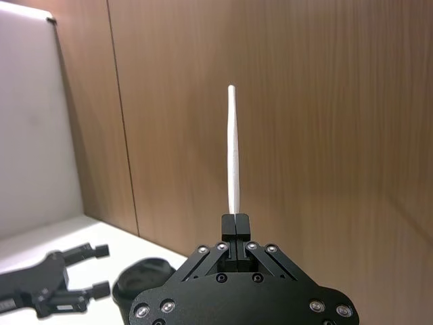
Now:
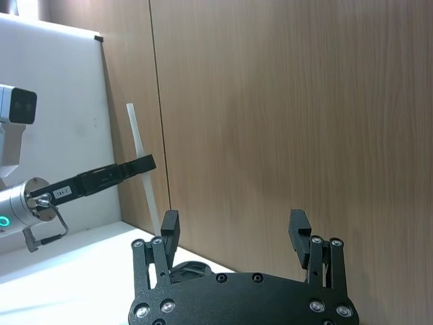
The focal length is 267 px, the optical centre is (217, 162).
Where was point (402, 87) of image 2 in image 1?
[349, 86]
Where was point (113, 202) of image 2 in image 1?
[74, 196]
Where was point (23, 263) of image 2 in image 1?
out of view
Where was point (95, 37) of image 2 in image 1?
[48, 19]
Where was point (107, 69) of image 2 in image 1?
[63, 55]
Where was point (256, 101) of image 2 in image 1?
[215, 94]
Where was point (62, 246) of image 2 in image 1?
[18, 244]
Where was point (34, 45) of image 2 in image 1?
out of view
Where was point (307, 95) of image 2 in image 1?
[263, 90]
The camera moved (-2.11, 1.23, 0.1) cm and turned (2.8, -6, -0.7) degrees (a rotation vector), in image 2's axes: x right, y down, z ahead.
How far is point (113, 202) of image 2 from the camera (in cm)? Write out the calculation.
Same point in image 1: (74, 196)
Lens distortion: small
With the camera's turn undone = (74, 196) rotated by (-2.8, 6, 0.7) degrees = (107, 206)
Parallax in x = 107 − 113 = -6 px, too small to triangulate
Depth by eye ≈ 95.9 cm
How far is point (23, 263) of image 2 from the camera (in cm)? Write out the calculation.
Same point in image 1: out of view, so can't triangulate
Depth by eye ≈ 69.0 cm
